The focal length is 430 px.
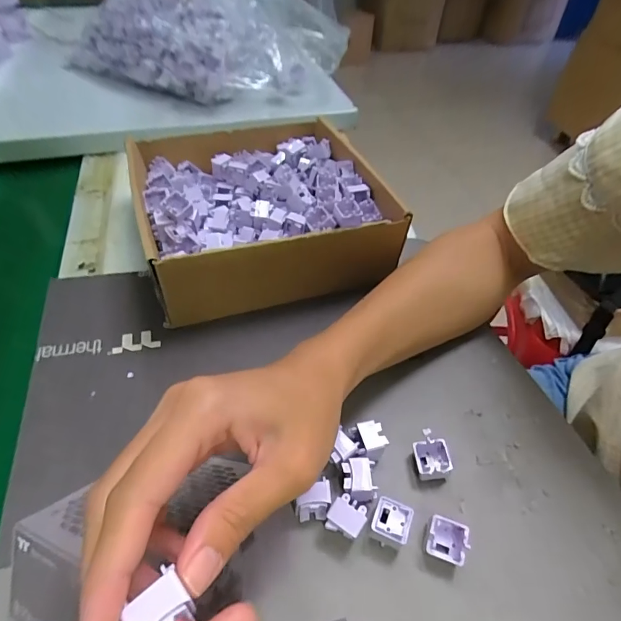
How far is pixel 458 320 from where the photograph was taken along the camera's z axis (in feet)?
1.07

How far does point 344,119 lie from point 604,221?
393 mm

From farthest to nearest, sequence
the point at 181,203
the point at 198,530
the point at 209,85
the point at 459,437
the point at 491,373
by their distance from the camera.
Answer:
the point at 209,85 → the point at 181,203 → the point at 491,373 → the point at 459,437 → the point at 198,530

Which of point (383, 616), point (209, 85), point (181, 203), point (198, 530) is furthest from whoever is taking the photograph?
point (209, 85)

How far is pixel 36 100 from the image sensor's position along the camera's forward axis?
0.60 m

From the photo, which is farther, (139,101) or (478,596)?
(139,101)

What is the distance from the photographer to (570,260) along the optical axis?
32.6cm

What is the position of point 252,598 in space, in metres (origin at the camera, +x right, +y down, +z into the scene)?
(-0.030, 0.147, 0.218)

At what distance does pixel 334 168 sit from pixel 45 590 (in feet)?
1.19

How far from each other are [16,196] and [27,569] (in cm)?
39.9

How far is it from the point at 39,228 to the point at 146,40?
0.29 meters

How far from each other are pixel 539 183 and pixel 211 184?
0.31 metres

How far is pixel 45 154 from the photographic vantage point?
0.50 metres

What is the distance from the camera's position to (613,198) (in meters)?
0.28

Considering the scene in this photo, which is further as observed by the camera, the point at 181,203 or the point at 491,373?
the point at 181,203

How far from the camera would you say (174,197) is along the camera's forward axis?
0.37 metres

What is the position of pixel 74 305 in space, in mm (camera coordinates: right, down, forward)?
(-191, -4, 344)

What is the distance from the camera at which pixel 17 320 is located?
0.40 metres

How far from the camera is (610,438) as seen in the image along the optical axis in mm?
408

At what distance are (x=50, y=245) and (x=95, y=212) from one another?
0.187ft

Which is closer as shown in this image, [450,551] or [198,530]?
[198,530]

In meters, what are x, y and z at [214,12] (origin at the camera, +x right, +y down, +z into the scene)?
(-0.122, -0.379, 0.543)

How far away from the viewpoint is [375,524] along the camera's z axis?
23.0 cm
